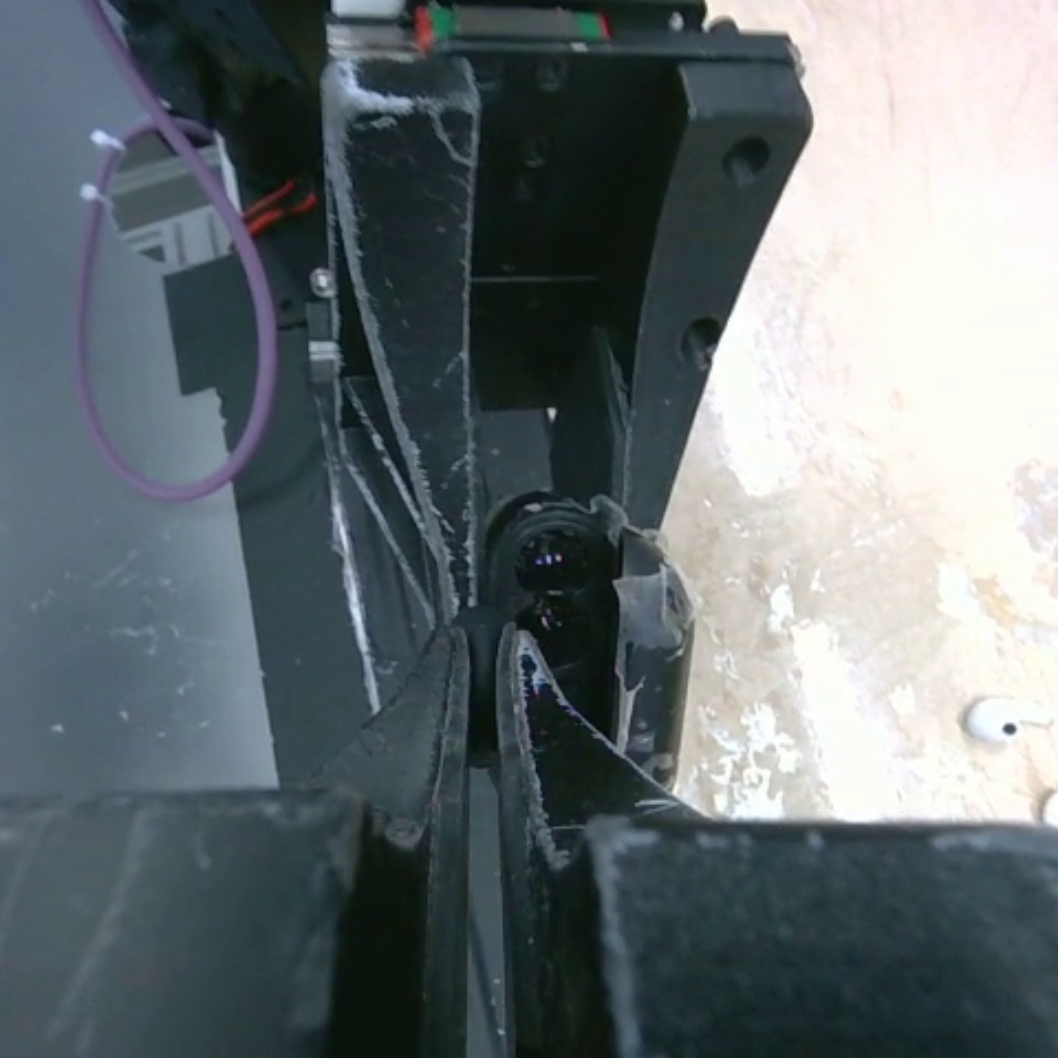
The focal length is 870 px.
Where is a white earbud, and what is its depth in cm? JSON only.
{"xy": [997, 717], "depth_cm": 32.1}
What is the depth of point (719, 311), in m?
0.154
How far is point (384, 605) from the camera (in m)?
0.378
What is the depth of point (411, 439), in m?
0.152
